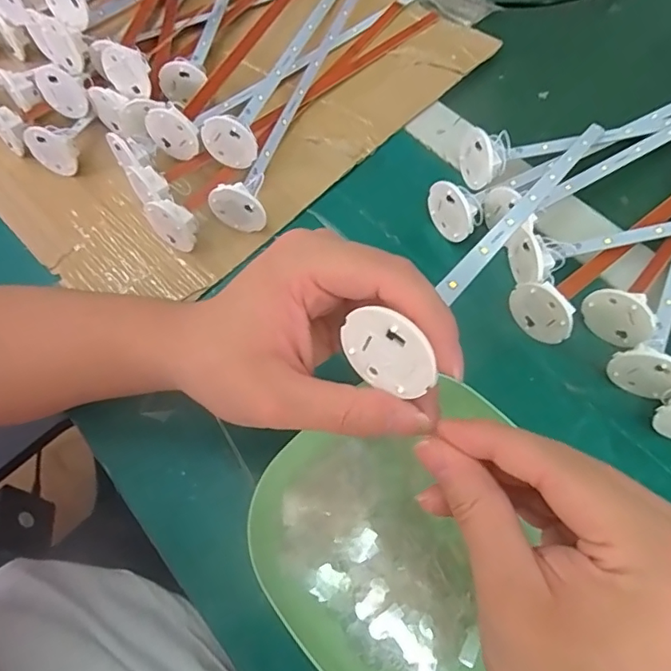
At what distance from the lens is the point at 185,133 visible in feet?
1.159

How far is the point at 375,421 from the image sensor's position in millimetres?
197

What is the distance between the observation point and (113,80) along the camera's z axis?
0.387 metres

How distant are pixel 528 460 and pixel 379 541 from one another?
12.7 centimetres

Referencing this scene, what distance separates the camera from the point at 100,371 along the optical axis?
265 millimetres

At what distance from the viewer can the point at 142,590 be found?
17.22 inches

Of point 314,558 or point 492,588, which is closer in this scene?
point 492,588

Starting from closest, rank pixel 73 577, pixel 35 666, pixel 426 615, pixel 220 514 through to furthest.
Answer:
pixel 426 615, pixel 220 514, pixel 35 666, pixel 73 577

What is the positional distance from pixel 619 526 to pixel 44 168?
1.427 ft

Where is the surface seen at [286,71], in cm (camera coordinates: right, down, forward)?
(-3.8, -20.5, 40.8)

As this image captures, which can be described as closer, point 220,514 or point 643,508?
point 643,508

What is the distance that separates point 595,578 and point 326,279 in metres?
0.125

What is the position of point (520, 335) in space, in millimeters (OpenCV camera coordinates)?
(111, 0, 315)

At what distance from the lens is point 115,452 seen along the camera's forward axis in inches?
11.86

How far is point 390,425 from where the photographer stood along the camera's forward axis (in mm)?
198

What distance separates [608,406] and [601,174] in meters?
0.161

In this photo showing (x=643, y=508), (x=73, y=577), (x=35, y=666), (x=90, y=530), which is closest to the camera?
(x=643, y=508)

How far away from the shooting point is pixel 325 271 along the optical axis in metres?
0.187

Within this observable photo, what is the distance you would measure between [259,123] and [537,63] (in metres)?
0.238

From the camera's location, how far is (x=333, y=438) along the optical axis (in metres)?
0.287

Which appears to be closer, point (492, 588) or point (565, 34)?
point (492, 588)

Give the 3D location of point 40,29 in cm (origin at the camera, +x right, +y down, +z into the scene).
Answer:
(-22.8, -23.7, 40.6)

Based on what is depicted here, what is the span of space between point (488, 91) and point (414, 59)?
66 mm
